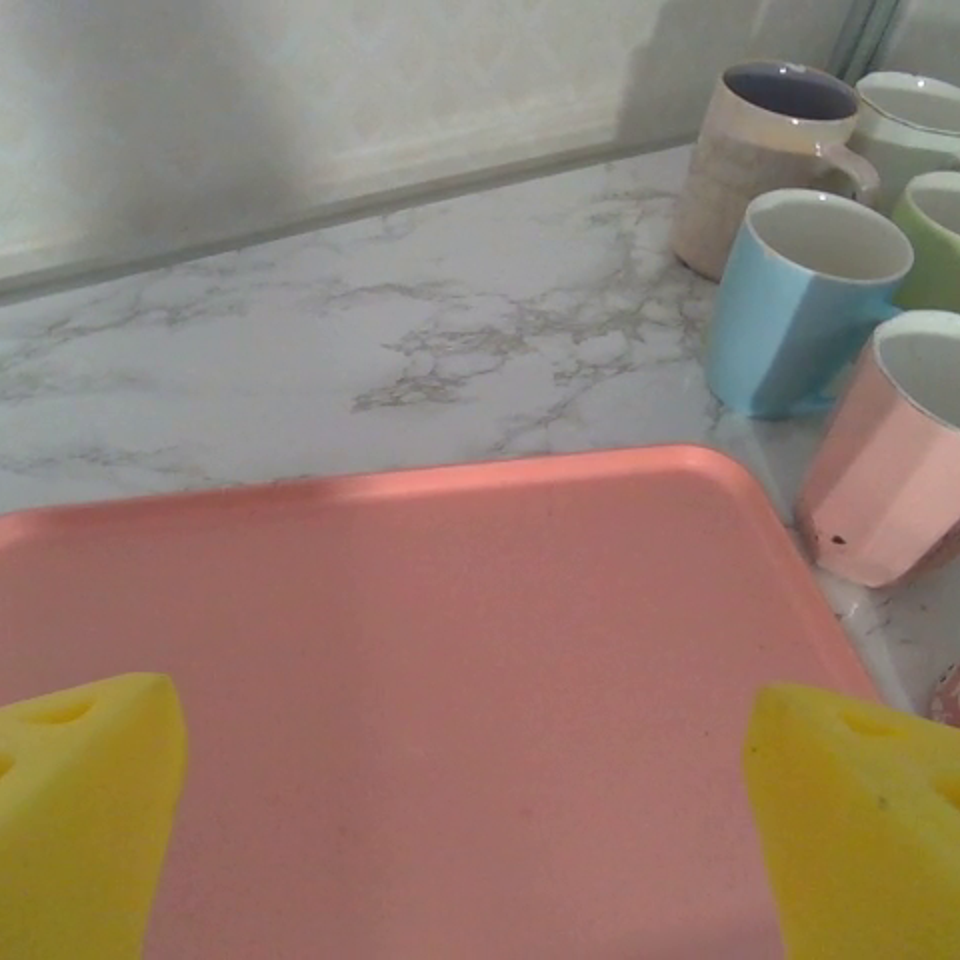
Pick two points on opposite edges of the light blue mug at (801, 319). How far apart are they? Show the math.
Real span ≈ 11.9 cm
Opposite edges: (769, 417), (842, 199)
Apparent span = √((842 − 769)² + (417 − 199)²) = 230 px
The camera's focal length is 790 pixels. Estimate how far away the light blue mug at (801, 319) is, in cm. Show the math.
Distance from the camera = focal length × real span / apparent span = 790 × 11.9 / 230 = 40.9 cm
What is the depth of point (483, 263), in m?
0.526
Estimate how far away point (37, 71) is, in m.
0.420
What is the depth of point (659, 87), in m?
0.659
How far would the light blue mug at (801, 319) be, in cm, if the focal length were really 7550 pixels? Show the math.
Distance from the camera = focal length × real span / apparent span = 7550 × 11.9 / 230 = 390.6 cm
